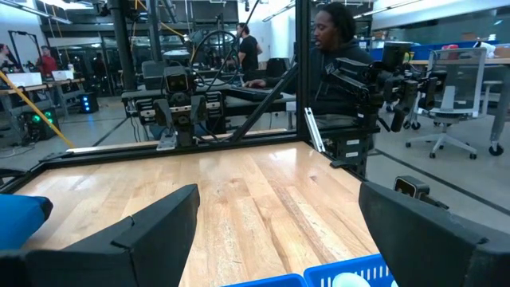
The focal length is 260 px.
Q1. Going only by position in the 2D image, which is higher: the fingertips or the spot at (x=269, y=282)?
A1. In the 2D image, the fingertips appear higher than the spot at (x=269, y=282).

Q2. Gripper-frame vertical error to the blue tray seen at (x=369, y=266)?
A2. For the arm to point straight at the blue tray seen at (x=369, y=266), its up/down shift in the end effector's frame is 15.0 centimetres down.

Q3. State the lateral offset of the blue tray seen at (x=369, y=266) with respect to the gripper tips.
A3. To be in line with the blue tray seen at (x=369, y=266), the fingertips should slide 10.5 centimetres to the right.

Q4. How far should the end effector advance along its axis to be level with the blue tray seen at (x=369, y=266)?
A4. The fingertips would come level with the blue tray seen at (x=369, y=266) after a forward move of 10.8 centimetres.

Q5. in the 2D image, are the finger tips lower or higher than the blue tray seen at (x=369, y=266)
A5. In the 2D image, the finger tips appear higher than the blue tray seen at (x=369, y=266).

